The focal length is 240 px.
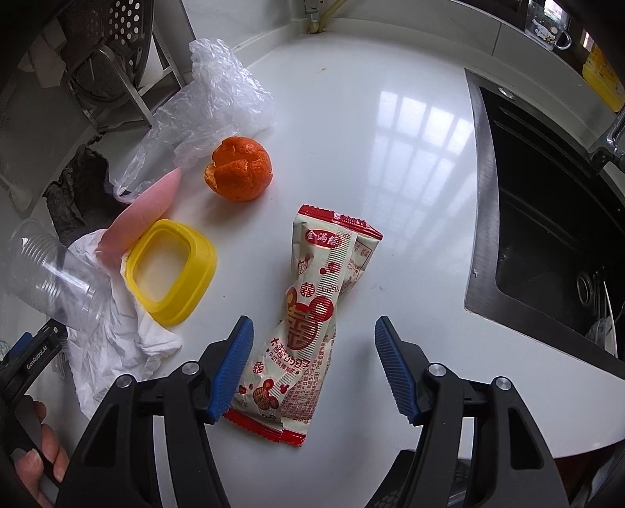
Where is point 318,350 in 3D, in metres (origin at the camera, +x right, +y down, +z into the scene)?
(0.002, 0.040, 0.109)

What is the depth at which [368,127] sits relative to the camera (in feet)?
0.630

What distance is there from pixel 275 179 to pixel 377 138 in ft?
0.319

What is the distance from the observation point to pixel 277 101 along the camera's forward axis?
218 mm

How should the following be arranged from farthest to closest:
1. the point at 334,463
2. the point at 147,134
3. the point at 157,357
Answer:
the point at 147,134
the point at 157,357
the point at 334,463

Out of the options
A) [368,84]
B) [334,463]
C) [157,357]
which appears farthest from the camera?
[368,84]

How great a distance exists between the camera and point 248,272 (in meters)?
0.151

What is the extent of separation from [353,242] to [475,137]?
209mm

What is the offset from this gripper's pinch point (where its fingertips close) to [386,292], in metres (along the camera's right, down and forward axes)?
(0.043, -0.021, 0.011)

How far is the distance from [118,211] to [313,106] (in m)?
0.218

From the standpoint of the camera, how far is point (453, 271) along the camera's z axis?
14.1 centimetres

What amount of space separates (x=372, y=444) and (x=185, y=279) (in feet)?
0.495

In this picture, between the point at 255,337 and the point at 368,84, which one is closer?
the point at 255,337

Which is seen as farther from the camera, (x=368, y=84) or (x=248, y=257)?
(x=368, y=84)

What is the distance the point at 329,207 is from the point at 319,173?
0.033 m

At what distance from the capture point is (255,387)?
103mm

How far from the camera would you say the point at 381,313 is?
136mm

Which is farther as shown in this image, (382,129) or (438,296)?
(382,129)

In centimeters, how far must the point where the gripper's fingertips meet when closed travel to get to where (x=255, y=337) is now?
3.7

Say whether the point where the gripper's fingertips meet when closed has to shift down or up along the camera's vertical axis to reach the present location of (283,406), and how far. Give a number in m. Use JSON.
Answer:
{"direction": "down", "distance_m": 0.034}

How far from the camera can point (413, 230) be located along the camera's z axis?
0.153m

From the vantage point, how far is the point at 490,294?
5.21 inches

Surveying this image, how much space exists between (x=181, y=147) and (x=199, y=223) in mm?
67

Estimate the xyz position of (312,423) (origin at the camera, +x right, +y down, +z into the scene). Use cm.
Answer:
(0.0, 8.9, 11.6)

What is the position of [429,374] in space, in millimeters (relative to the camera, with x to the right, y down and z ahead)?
(40, 37, 70)

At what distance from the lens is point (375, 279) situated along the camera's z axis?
0.470 ft

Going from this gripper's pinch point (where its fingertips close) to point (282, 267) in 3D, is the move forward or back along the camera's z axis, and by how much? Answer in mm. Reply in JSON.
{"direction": "forward", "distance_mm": 21}
